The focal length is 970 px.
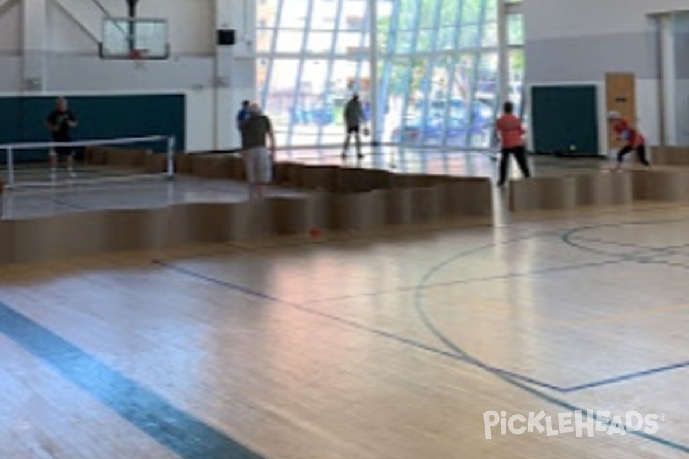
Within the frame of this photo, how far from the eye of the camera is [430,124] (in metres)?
31.4

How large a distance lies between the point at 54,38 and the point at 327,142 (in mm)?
10364

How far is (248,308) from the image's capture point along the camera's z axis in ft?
24.6

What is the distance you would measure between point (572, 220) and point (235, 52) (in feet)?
59.4

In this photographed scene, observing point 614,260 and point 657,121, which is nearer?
point 614,260

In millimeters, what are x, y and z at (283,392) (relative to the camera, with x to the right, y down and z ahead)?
(-327, 873, 5164)

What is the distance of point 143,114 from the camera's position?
2727 centimetres

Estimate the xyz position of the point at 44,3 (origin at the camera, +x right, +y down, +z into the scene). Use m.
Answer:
(-8.00, -6.04, 25.77)

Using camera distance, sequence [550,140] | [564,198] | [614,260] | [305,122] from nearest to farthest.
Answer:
[614,260]
[564,198]
[550,140]
[305,122]

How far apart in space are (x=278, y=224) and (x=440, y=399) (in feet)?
22.7

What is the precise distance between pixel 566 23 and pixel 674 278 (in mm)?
17696

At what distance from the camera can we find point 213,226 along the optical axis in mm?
11211

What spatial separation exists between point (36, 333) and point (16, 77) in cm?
2023

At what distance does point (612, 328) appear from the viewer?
650 cm

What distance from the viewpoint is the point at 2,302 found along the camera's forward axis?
7.88 meters

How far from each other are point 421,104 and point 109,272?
23.5 m

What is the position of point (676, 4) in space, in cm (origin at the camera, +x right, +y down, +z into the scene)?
(756, -513, 2202)

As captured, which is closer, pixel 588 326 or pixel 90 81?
pixel 588 326

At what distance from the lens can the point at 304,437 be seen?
14.4 feet

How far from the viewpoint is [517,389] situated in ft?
16.8

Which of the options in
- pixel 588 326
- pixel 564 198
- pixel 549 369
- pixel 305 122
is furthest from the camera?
pixel 305 122

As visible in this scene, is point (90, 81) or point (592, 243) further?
point (90, 81)

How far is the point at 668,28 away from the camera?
2269 cm
